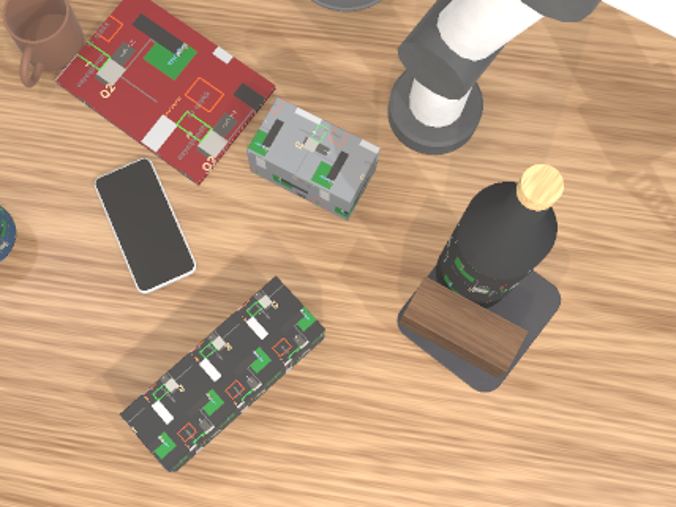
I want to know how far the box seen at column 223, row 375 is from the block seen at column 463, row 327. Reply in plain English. They're about 23.8 cm apart.
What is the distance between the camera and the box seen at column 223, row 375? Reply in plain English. 97.4 cm, roughly.
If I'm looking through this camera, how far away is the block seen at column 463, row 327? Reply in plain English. It's 95.1 cm away.
